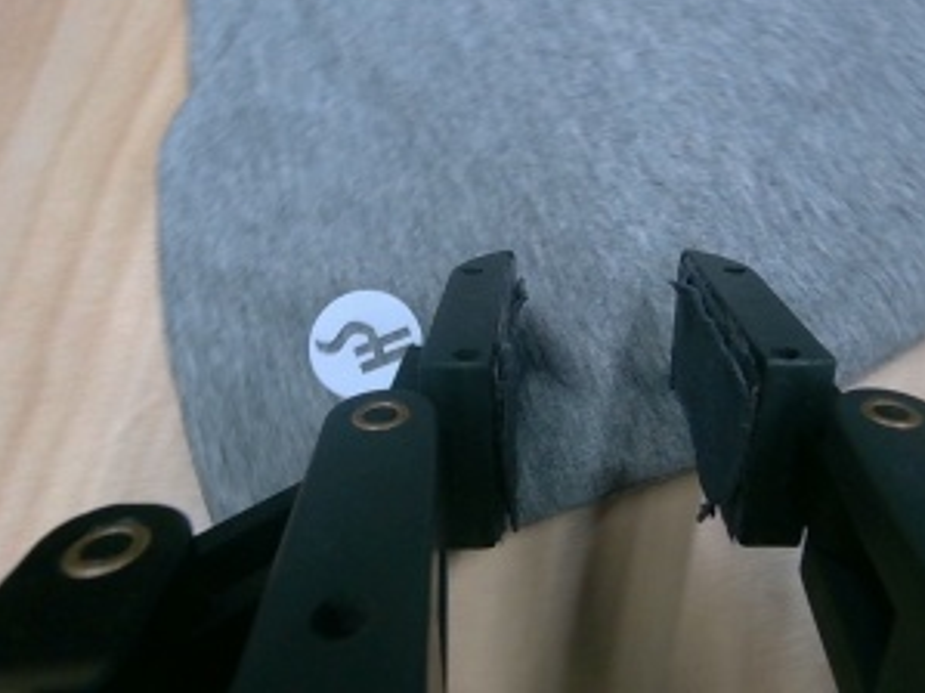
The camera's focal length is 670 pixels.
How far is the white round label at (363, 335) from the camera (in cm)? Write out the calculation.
True size ~ 1.8 cm
Endpoints: (326, 388), (392, 295)
Size in pixels = sqrt((392 - 326)**2 + (388 - 295)**2) = 114 px
Distance from the camera = focal length * true size / size in pixels = 670 * 1.8 / 114 = 10.6 cm
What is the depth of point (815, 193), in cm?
12.4
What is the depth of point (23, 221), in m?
0.121
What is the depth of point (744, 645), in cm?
9.7
